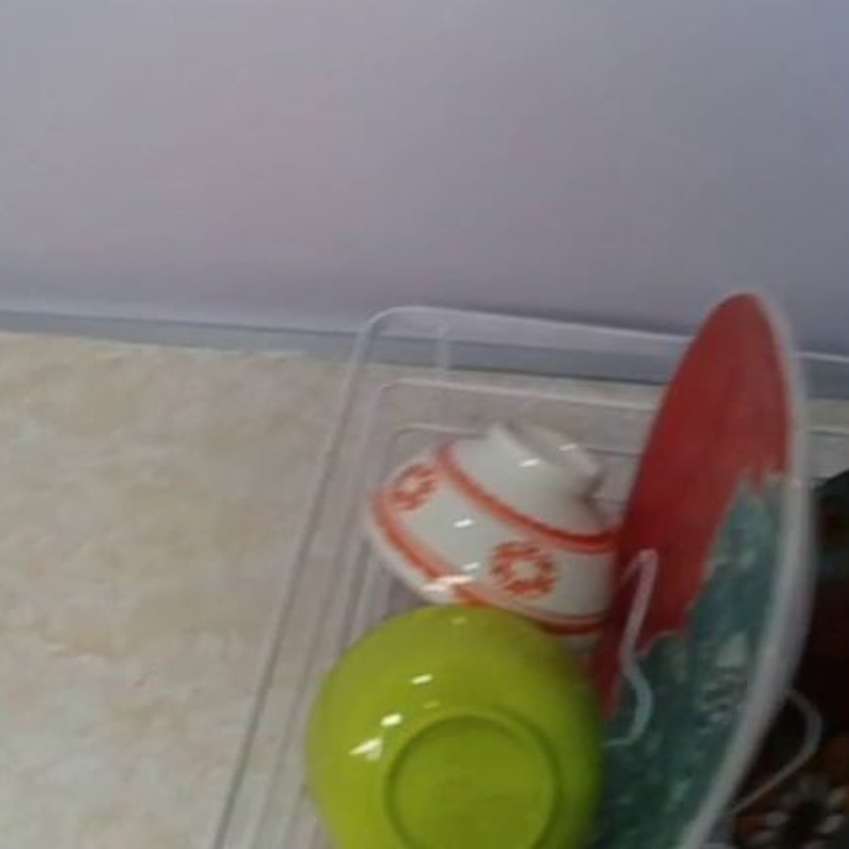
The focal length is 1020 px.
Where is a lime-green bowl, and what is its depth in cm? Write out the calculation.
Pixel: (455, 724)
Edge pixels: (309, 727), (598, 727)
Apparent size = 598 - 309 = 289 px
True size ≈ 9.8 cm
Distance = focal length × true size / apparent size = 1020 × 9.8 / 289 = 34.6 cm
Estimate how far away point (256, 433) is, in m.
0.56
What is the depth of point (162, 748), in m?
0.43
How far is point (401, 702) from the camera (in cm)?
32.3
